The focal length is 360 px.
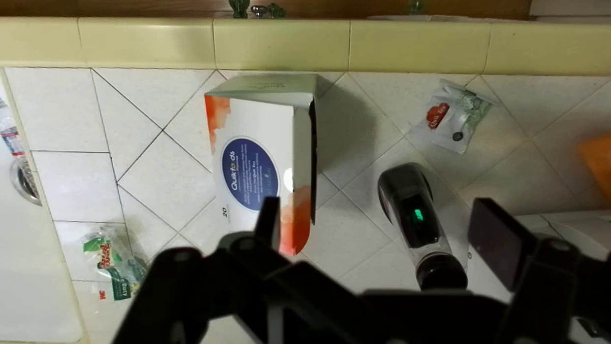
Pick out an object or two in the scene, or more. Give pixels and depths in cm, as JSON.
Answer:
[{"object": "sink", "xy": [27, 270], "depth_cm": 56.8}, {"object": "sponge packet", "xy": [113, 264], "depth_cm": 51.2}, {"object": "small Quik Tea packet", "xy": [453, 117], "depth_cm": 42.7}, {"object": "black-capped bottle", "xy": [420, 225], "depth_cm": 37.0}]

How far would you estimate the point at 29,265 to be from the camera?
565 millimetres

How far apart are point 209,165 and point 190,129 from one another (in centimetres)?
5.3

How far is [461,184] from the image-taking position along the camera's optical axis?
47.1 cm

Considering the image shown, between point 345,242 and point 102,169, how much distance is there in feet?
1.15

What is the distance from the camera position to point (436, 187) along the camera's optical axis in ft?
1.56

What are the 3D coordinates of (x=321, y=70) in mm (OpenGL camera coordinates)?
(19, 119, -421)

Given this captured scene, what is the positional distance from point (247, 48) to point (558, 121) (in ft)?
1.24

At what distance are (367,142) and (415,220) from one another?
0.12 m

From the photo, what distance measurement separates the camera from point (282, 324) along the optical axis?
9.8cm

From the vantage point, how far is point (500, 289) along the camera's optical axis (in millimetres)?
401

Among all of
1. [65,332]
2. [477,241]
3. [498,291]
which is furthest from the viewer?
[65,332]

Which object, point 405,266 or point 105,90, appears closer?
point 105,90

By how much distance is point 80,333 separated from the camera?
62.6 cm

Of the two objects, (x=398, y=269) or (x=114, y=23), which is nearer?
(x=114, y=23)

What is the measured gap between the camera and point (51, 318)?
24.16 inches

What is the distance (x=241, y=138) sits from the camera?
1.003ft

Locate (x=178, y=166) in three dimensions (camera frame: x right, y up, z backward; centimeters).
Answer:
(-16.9, 0.8, -48.3)
